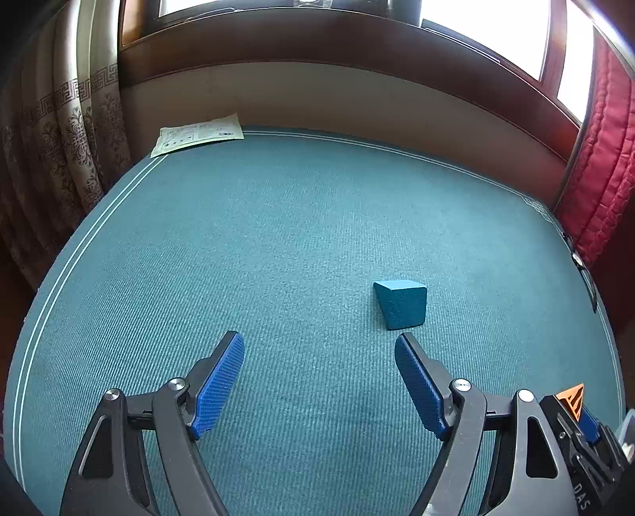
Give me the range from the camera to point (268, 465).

9.3 centimeters

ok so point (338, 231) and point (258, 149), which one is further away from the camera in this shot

Point (258, 149)

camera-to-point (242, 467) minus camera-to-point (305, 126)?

-29.4 centimeters

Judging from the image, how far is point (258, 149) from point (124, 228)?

19.5 centimeters

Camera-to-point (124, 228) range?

18.3 centimeters

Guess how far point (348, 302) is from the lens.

16.3 centimeters

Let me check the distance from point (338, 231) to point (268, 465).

17.9 centimeters

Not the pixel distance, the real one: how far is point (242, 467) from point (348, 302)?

12.3 centimeters

